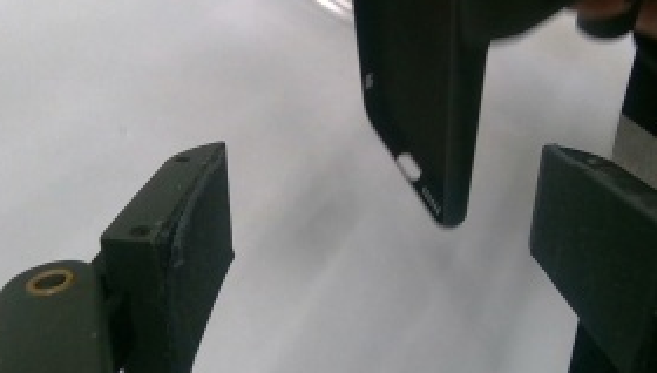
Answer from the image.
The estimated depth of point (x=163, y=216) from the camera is 8 cm.
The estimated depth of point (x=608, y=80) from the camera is 42 cm.
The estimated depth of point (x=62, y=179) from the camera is 23 cm.
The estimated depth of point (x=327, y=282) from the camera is 24 cm.
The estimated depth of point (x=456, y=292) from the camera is 26 cm.
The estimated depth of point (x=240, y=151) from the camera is 27 cm.
